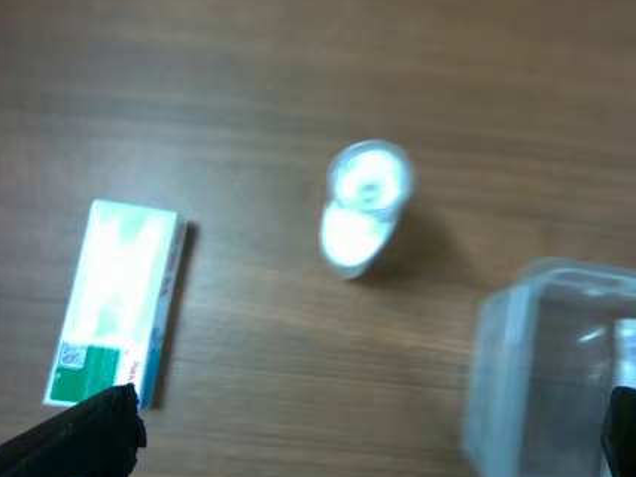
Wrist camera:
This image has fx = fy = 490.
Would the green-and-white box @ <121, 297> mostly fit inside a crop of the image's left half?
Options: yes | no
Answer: yes
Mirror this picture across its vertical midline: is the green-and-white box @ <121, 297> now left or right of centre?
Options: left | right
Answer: right
